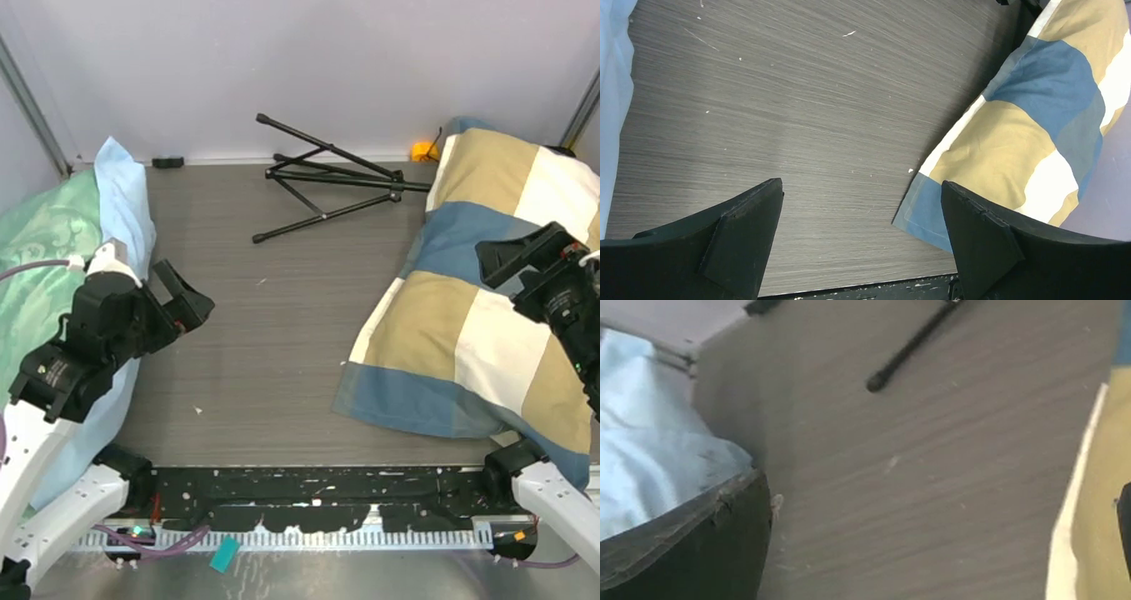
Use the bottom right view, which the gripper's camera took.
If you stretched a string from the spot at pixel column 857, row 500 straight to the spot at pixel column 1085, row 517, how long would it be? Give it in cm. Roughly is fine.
33 cm.
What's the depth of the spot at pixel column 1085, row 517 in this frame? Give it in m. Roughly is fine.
0.42 m.
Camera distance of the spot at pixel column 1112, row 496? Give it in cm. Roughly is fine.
39 cm.
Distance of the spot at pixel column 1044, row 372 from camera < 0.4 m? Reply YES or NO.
NO.
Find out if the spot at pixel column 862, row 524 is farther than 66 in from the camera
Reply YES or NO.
NO.
